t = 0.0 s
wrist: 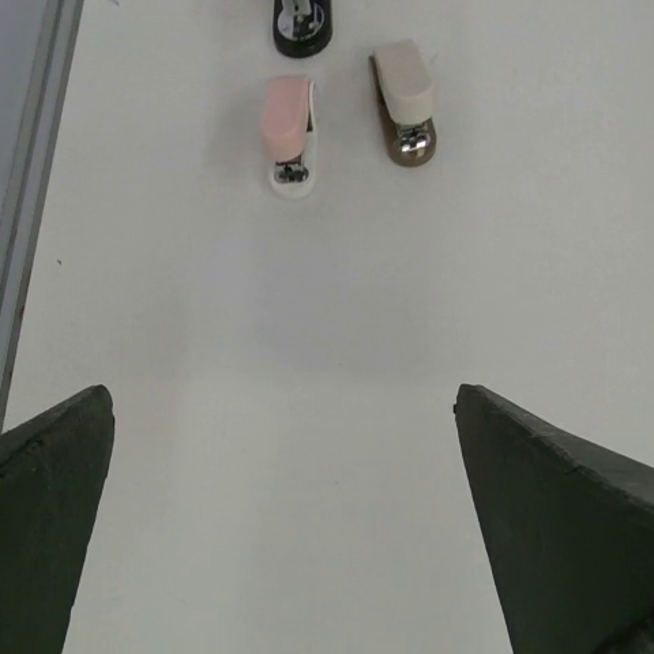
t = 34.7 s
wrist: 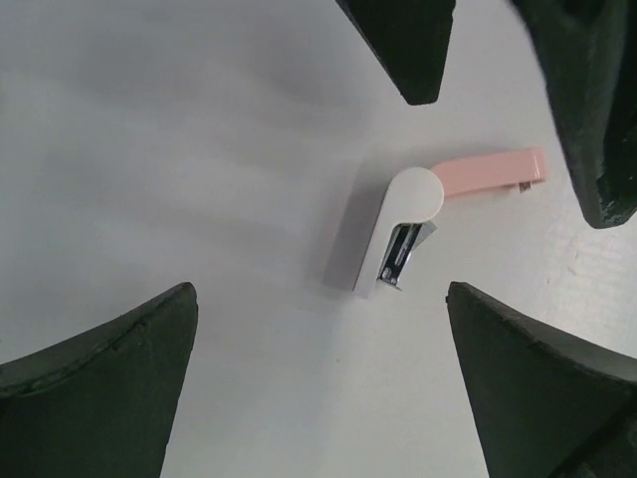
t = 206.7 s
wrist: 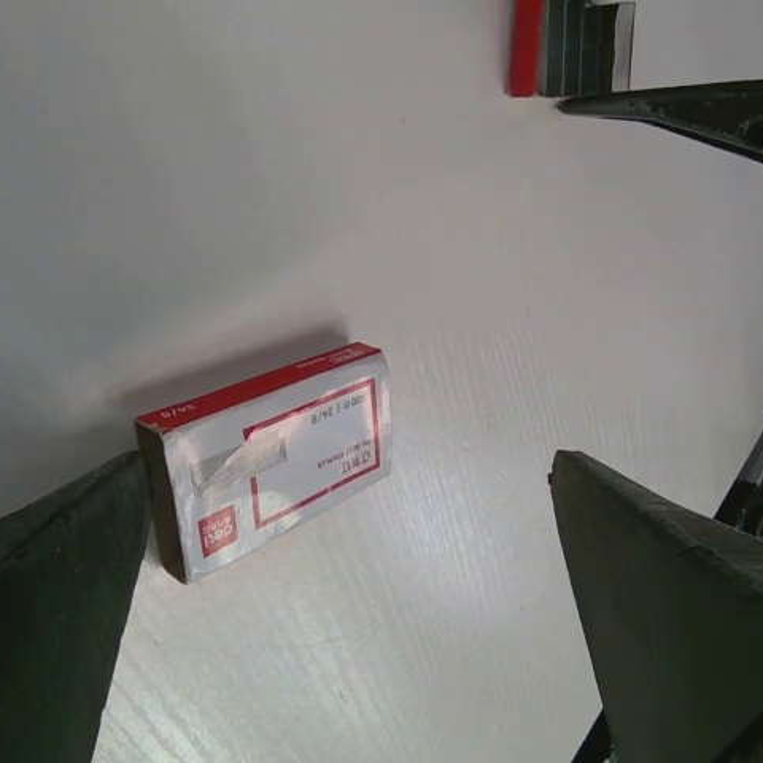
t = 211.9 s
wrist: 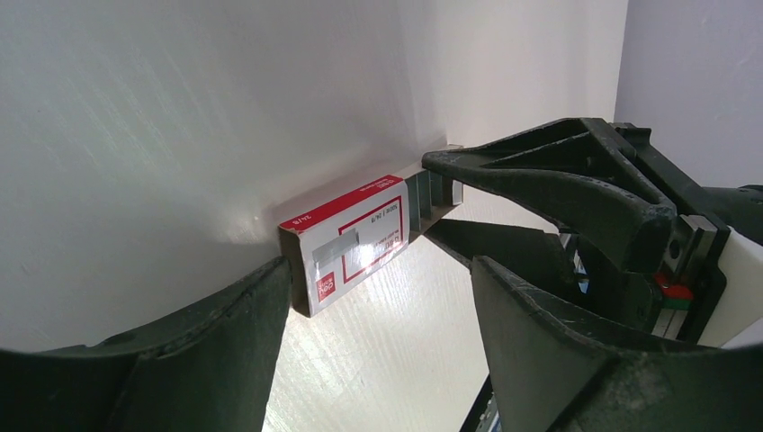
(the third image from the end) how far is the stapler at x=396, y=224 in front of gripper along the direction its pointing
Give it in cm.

5.1 cm

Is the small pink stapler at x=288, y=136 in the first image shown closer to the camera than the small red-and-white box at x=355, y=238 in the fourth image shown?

no

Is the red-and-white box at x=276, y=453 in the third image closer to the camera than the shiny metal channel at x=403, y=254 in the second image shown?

yes

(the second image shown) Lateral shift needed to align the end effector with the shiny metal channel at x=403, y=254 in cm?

3.8 cm to the right

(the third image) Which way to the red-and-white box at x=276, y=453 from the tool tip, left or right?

left

